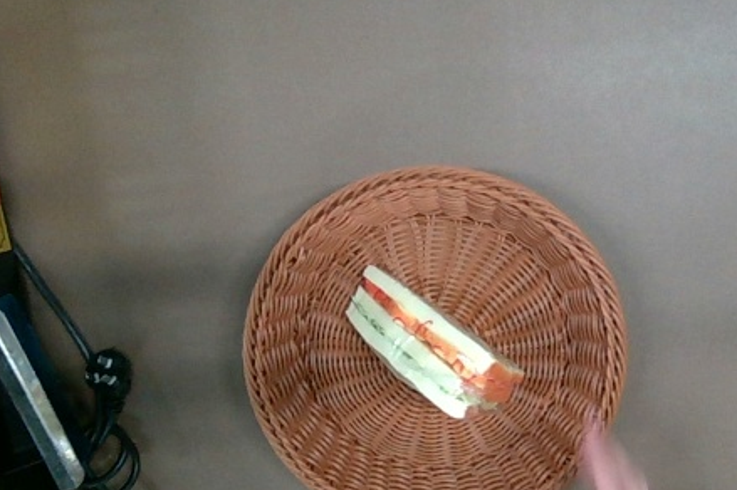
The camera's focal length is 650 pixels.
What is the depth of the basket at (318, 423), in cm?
49.5
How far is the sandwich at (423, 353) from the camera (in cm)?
47.4
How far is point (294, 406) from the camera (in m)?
0.535
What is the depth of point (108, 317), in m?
0.563
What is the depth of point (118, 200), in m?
0.539
